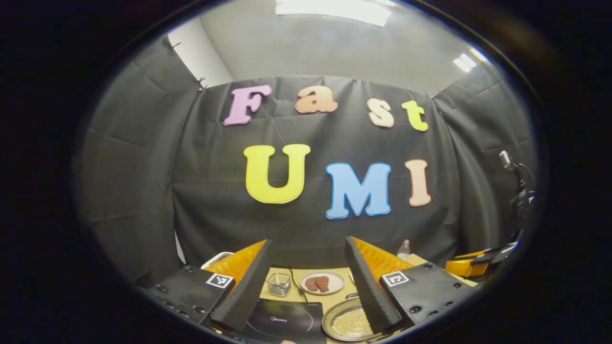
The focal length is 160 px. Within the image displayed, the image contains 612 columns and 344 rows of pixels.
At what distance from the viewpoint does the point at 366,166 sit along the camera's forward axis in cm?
82.3

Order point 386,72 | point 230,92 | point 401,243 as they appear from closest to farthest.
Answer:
point 401,243 < point 230,92 < point 386,72

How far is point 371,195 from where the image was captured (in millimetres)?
783

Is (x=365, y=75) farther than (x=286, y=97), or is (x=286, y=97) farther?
(x=365, y=75)

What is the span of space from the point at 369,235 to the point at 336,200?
309 mm

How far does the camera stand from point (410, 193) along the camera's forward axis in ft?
2.568

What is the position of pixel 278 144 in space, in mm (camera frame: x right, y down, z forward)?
(-156, -185, 841)

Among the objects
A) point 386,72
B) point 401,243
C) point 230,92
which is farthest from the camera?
point 386,72

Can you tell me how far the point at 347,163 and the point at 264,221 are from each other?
0.577m

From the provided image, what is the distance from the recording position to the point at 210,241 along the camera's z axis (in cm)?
70.0

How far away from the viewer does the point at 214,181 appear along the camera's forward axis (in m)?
0.766

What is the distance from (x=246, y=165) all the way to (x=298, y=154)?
29.3 centimetres

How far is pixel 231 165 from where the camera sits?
794 mm

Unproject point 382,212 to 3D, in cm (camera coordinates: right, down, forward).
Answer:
(43.7, 25.6, 76.6)

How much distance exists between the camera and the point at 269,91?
0.906 meters

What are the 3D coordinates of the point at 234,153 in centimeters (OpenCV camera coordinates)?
(-41.8, -13.3, 81.1)

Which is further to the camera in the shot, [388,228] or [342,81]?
[342,81]

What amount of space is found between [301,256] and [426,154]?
1.112 metres

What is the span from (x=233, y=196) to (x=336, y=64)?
2.389 metres

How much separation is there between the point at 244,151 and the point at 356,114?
743 mm

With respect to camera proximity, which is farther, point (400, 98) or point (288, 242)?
point (400, 98)

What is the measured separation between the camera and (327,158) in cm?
82.9

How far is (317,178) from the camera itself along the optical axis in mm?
801
